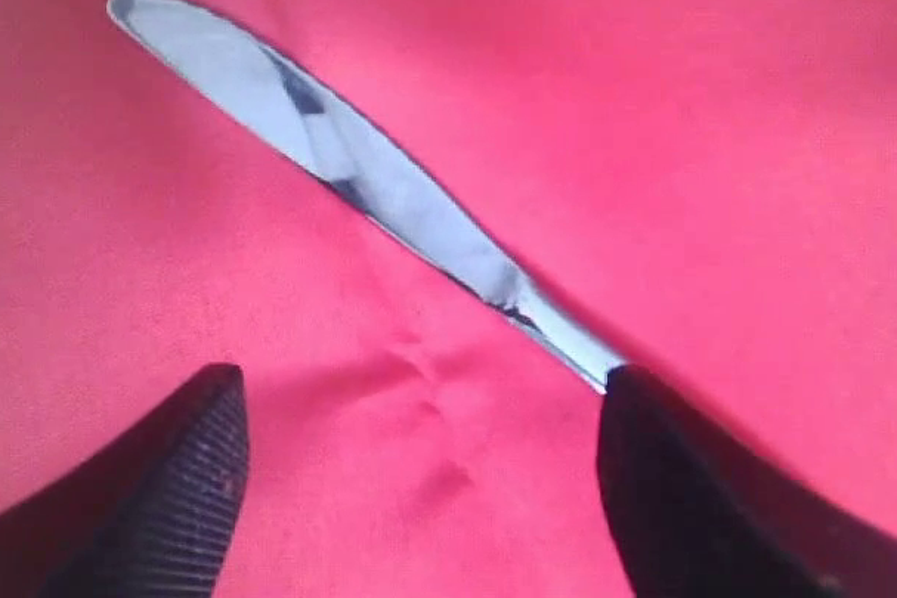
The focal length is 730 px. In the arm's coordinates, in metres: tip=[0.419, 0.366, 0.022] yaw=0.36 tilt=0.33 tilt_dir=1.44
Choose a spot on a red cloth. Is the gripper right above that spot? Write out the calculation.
Red cloth: at (646, 80)
Where the gripper would land: (399, 360)
Gap right in the image ≈ 0.054 m
Gap up in the image ≈ 0.062 m
Image right, in the arm's axes = (cos(yaw), sin(yaw)) = (cos(0.36), sin(0.36)) = (0.936, 0.352)
Image up, in the arm's axes = (-sin(yaw), cos(yaw)) = (-0.352, 0.936)
Move = gap right × image right + gap up × image up = 0.054 × (0.936, 0.352) + 0.062 × (-0.352, 0.936) = (0.029, 0.077) m
Goal = tip + move = (0.419, 0.366) + (0.029, 0.077) = (0.448, 0.443) m
Distance to move = √(0.029² + 0.077²) = 0.082 m
Lined up (within 0.02 m)? 0.082 ≥ 0.02, so no
